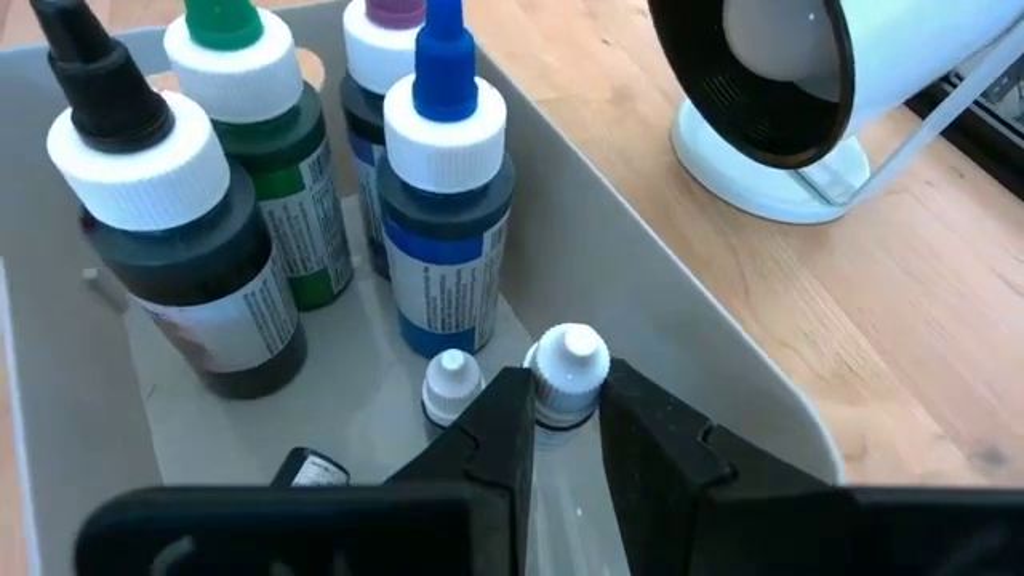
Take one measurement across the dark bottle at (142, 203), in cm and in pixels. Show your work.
True span: about 3.4 cm
Endpoints: (89, 241), (221, 150)
Apparent span = sqrt((221 - 89)^2 + (241 - 150)^2) = 160 px
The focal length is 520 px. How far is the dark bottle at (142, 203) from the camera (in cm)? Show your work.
Depth = focal length * true span / apparent span = 520 * 3.4 / 160 = 11.1 cm
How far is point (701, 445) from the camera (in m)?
0.068
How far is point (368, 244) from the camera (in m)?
0.194
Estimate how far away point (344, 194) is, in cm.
21.9
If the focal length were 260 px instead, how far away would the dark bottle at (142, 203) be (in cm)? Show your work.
Depth = focal length * true span / apparent span = 260 * 3.4 / 160 = 5.5 cm
